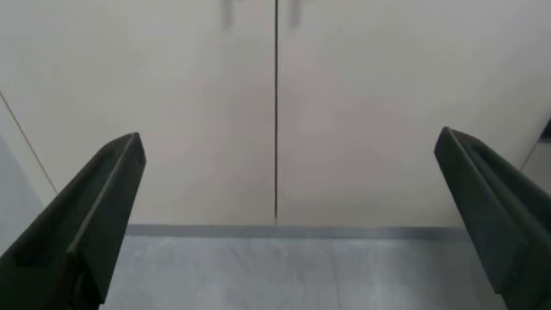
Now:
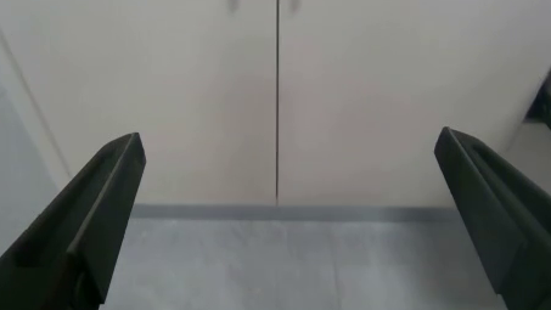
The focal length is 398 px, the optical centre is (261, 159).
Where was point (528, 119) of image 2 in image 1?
[544, 138]
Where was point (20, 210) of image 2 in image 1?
[3, 234]
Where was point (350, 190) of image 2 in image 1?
[353, 209]
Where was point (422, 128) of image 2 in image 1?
[430, 146]
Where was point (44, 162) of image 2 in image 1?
[30, 181]
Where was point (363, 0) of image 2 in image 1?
[368, 14]
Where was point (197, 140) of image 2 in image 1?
[192, 159]
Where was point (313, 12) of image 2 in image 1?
[314, 27]
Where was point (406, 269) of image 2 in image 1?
[412, 290]
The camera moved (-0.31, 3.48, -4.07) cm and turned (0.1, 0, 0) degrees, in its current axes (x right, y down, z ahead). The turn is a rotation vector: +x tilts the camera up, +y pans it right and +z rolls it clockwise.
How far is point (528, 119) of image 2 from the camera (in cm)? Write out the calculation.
Match in image 1: (544, 138)
Lens distortion: small
With the camera's turn undone = (544, 138) rotated by (-0.1, 0, 0) degrees = (544, 139)
Shift in y = 139 - 119 = 20 px
Pixels from centre = 139 - 159 = -20 px
Depth = (focal length * move down - pixels from centre * move ahead) / shift = (398 * 3.48 - (-20) * (-4.07)) / 20 = (1385.04 - 81.4) / 20 = 1303.64 / 20 = 65.2 cm
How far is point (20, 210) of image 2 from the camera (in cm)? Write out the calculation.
Match in image 1: (3, 234)
Lens distortion: small
With the camera's turn undone = (3, 234) rotated by (-0.1, 0, 0) degrees = (3, 235)
Shift in y = 235 - 210 = 25 px
Pixels from centre = 235 - 159 = 76 px
Depth = (focal length * move down - pixels from centre * move ahead) / shift = (398 * 3.48 - 76 * (-4.07)) / 25 = (1385.04 - (-309.32)) / 25 = 1694.36 / 25 = 67.8 cm
